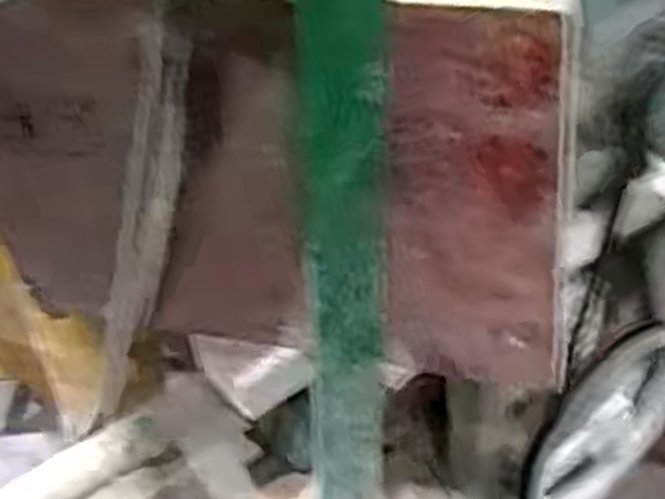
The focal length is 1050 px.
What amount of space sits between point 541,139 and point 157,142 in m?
0.21

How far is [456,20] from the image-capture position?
0.50 metres

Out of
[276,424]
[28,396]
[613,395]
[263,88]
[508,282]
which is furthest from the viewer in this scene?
[28,396]

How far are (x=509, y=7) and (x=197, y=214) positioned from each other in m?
0.26

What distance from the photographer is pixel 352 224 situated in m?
0.55

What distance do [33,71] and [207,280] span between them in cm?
18.5

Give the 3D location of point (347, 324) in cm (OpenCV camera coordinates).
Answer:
(0.8, 4.1, 57.6)

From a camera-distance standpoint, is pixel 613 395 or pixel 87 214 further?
pixel 613 395

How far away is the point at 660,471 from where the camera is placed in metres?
1.55

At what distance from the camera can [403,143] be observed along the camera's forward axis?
0.56 meters

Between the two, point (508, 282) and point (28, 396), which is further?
point (28, 396)

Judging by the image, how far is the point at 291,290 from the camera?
0.70 m

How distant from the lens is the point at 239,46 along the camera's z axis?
0.55m

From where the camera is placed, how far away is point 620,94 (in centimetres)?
74.0

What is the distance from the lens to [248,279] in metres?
0.71

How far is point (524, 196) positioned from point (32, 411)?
1.28m

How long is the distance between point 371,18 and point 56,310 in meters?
0.41

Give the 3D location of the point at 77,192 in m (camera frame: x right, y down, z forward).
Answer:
(-0.165, -0.037, 0.682)

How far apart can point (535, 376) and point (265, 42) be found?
285 millimetres

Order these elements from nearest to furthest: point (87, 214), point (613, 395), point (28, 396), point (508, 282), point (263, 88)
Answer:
point (263, 88), point (508, 282), point (87, 214), point (613, 395), point (28, 396)

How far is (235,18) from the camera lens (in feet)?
1.76

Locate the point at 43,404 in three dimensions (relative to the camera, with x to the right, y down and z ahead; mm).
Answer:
(-466, 250, 1682)

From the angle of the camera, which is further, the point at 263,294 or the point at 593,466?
the point at 593,466
